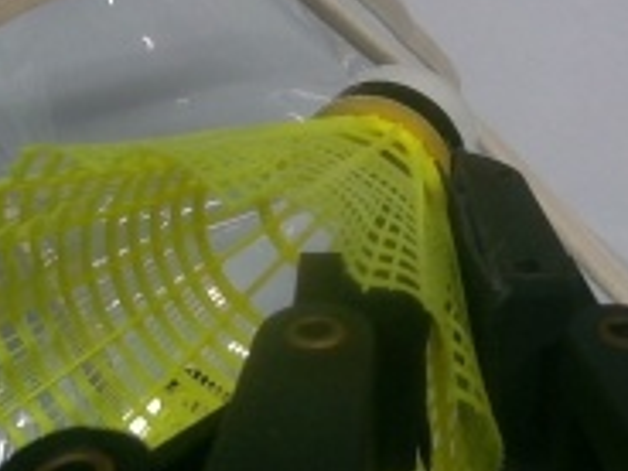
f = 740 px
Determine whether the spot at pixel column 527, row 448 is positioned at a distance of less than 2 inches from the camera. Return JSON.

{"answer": false}

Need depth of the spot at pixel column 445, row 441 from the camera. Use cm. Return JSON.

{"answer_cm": 8.3}

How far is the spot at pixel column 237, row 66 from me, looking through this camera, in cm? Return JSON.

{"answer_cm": 34.2}

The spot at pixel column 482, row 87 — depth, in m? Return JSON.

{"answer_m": 0.362}

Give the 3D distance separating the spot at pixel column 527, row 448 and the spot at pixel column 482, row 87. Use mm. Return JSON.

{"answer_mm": 305}

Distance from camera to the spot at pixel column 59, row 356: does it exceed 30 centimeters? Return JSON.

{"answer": false}

